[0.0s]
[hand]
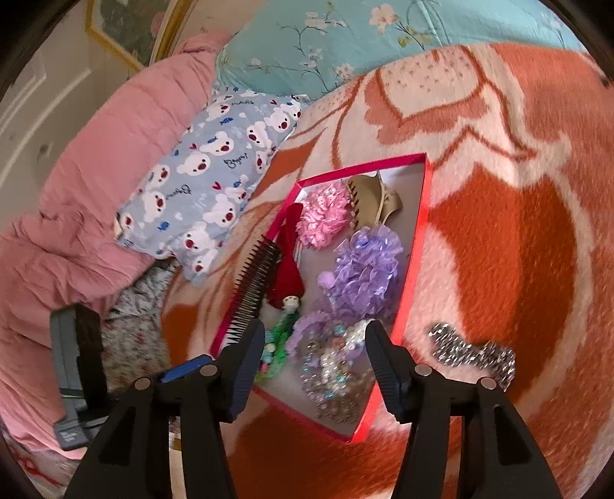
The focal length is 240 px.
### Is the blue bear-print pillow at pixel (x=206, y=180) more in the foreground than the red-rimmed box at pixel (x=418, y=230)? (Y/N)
N.

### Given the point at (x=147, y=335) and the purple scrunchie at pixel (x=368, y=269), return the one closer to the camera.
The purple scrunchie at pixel (x=368, y=269).

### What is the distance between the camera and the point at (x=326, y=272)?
Its depth is about 19.8 cm.

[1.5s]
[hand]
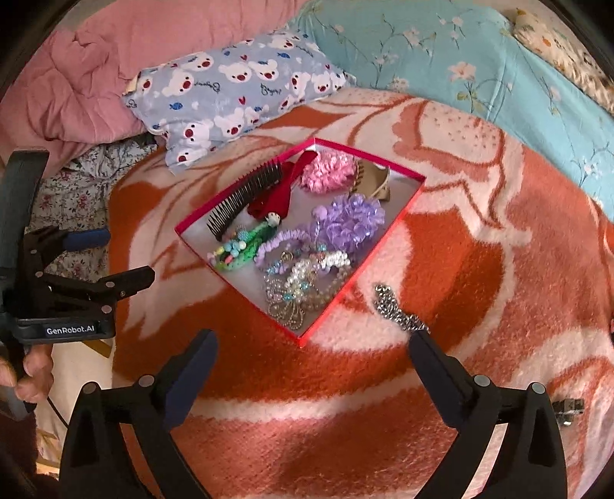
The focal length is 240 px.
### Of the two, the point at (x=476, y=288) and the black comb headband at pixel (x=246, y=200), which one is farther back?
I think the black comb headband at pixel (x=246, y=200).

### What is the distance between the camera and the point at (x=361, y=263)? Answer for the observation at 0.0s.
Approximately 19.6 cm.

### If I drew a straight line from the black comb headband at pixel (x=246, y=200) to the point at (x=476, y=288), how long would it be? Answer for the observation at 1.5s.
roughly 31.5 cm

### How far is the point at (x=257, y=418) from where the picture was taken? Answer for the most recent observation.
15.6 cm.

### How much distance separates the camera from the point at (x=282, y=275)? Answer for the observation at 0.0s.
The depth is 26.0 cm.

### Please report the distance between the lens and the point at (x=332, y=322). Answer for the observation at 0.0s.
About 18.9 cm.

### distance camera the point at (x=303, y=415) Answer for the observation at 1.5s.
Roughly 16.2 cm from the viewpoint.

